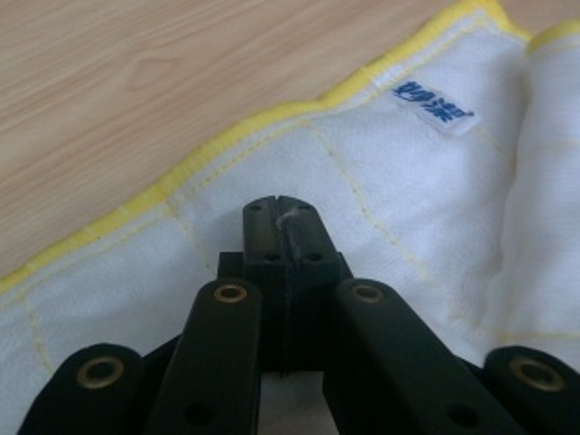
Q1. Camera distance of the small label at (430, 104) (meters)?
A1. 0.129 meters.

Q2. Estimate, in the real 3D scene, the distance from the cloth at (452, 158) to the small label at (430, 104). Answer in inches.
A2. 0.8 inches.

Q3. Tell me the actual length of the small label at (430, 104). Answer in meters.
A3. 0.026 meters.

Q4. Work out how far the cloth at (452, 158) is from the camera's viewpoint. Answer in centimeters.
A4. 12.1 centimeters.

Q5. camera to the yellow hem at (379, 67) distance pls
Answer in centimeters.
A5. 13.5 centimeters.

